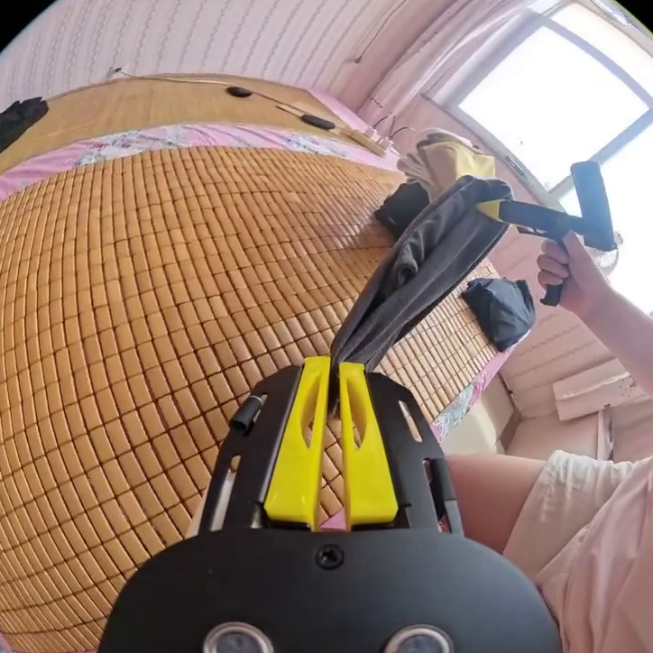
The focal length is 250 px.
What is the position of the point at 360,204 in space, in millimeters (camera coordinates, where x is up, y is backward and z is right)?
(370, -722, 97)

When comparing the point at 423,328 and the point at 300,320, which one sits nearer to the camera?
the point at 300,320

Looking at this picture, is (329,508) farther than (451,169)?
No

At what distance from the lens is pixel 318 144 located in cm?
85.4

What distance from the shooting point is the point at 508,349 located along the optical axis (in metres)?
0.71

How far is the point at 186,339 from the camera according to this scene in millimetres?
338

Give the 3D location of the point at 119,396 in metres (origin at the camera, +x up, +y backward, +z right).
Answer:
(-0.082, -0.262, -0.273)

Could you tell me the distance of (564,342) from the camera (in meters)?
1.24

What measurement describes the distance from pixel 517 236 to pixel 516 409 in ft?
4.18

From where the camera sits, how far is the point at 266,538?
44 mm

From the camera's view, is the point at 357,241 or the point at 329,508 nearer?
the point at 329,508

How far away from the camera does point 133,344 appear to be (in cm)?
30.2

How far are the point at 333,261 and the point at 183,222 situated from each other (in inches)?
12.35

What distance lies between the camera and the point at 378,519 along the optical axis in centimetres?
5.3

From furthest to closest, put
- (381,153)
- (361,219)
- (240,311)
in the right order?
(381,153)
(361,219)
(240,311)

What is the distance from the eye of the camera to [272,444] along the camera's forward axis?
74 millimetres

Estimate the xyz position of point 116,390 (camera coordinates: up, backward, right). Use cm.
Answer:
(-7.4, -26.4, -27.8)

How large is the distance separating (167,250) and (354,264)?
379mm

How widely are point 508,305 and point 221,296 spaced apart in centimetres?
79.3

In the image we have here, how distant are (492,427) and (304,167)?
5.622ft

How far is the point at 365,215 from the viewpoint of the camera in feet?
2.30

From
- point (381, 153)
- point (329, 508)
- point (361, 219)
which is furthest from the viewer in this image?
point (381, 153)

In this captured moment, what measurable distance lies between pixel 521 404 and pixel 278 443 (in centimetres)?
217.2
